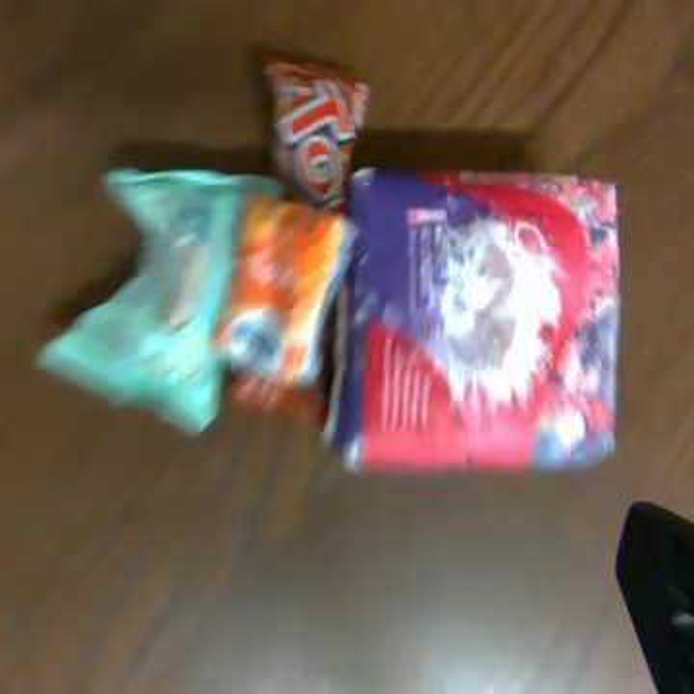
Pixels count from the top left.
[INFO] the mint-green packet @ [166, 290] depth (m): 0.285
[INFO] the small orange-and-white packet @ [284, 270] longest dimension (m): 0.074
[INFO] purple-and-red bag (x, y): [482, 317]
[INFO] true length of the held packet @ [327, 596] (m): not found
